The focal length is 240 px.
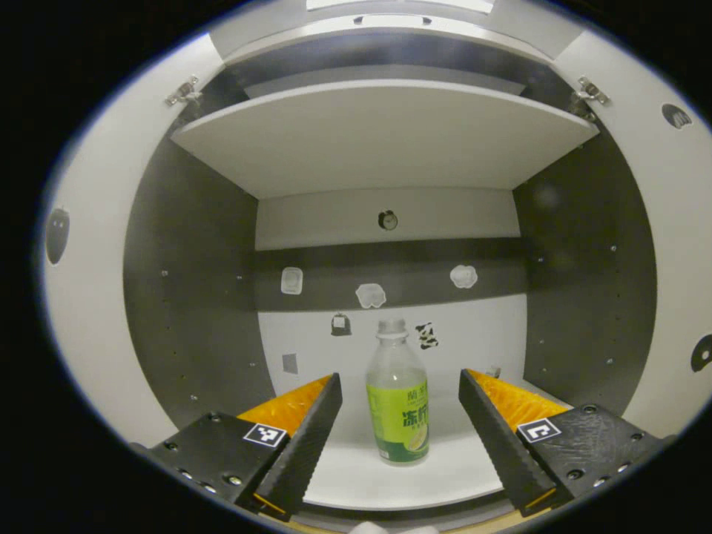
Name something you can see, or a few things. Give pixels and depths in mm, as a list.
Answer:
- open cabinet [388, 148]: 250 mm
- bottle [397, 403]: 175 mm

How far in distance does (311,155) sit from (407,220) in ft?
0.63

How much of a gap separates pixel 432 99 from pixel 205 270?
318 millimetres

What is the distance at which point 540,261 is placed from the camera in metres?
0.29

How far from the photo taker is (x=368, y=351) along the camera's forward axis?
1.167 feet

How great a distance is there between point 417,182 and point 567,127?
9.97 inches

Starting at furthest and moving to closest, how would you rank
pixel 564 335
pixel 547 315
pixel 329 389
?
pixel 547 315, pixel 564 335, pixel 329 389

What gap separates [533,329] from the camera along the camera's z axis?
308 millimetres

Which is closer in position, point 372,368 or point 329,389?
point 329,389

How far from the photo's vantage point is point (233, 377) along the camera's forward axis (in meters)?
0.26

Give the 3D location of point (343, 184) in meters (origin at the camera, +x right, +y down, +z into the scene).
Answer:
(-0.024, -0.149, 0.356)

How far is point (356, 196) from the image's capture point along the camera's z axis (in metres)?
0.38

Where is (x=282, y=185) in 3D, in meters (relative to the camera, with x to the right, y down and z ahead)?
(-0.121, -0.145, 0.341)

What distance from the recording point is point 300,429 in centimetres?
8.2

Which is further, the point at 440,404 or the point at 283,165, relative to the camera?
the point at 440,404

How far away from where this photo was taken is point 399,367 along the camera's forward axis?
0.19 metres

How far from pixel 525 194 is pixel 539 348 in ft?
1.02

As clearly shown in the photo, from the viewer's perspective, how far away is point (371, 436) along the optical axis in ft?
0.85
